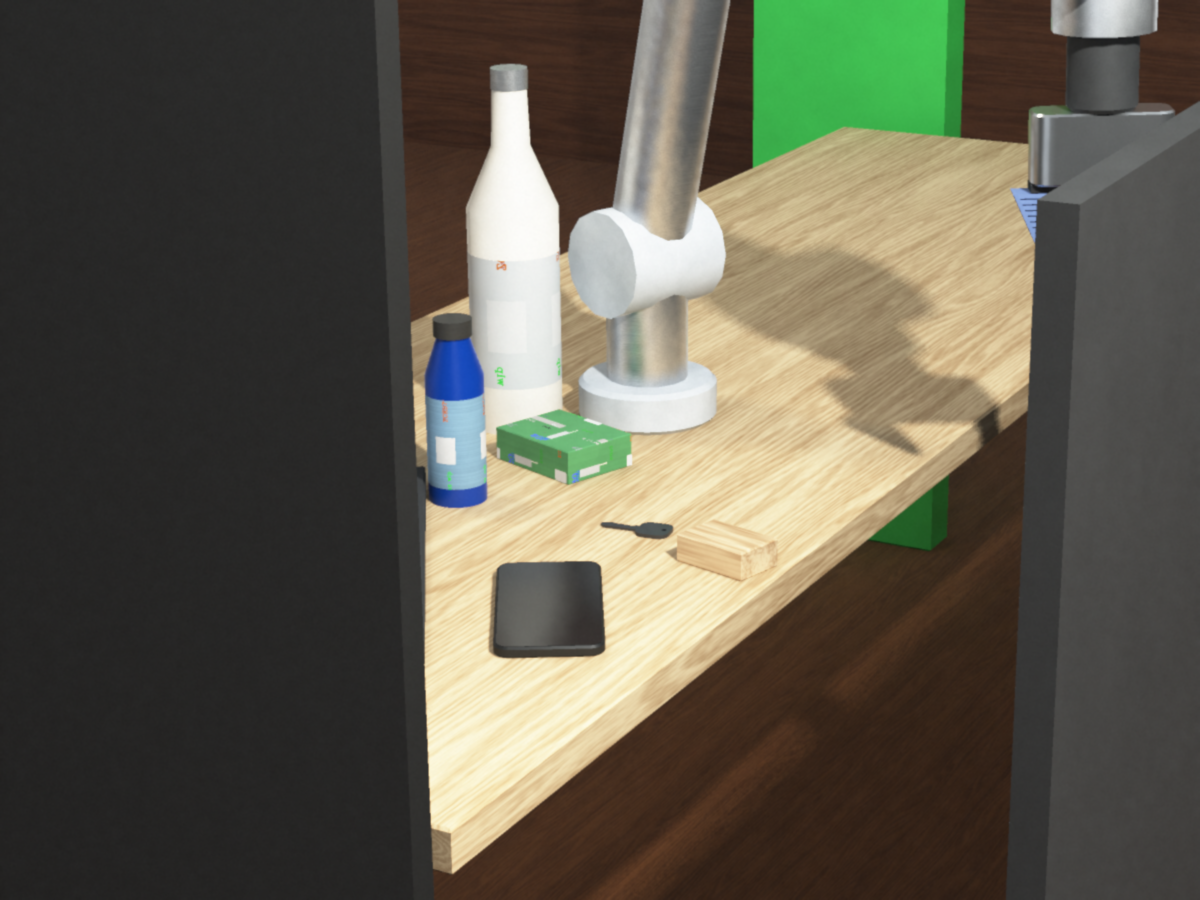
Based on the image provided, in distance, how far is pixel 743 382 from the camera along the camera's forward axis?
2184 mm

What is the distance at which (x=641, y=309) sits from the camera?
2.033m

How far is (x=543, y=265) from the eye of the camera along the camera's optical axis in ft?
6.611

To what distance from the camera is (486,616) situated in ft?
5.541

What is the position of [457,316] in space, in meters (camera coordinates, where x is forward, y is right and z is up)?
(1.870, -0.108, 0.101)

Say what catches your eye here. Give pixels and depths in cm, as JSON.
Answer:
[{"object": "bottle", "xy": [455, 416], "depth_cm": 186.7}, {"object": "box", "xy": [564, 446], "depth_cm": 194.1}]

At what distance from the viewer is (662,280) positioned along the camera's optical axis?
2016 mm

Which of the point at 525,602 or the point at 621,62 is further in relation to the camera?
the point at 621,62

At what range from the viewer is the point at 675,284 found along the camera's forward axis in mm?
2028

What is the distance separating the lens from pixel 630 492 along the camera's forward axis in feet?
6.296

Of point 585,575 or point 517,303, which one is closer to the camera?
point 585,575

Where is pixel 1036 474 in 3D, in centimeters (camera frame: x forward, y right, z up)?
(114.2, 20.2, -1.1)

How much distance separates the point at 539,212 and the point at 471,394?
8.14 inches

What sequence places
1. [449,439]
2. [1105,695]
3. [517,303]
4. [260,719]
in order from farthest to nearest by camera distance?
[517,303] > [449,439] > [260,719] > [1105,695]

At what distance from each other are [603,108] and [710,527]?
13.432 ft

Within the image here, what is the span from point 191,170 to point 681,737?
67.15 inches

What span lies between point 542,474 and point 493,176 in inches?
9.75

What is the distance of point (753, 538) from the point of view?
69.29 inches
